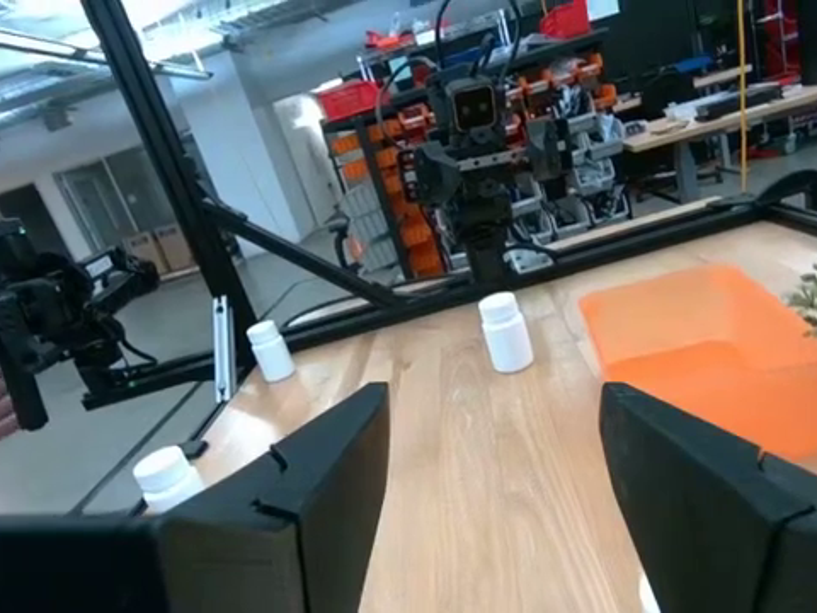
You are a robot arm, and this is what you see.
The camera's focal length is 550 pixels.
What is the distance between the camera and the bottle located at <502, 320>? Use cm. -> 50.8 cm
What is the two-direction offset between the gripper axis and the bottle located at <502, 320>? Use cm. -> right by 4.7 cm; down by 13.6 cm
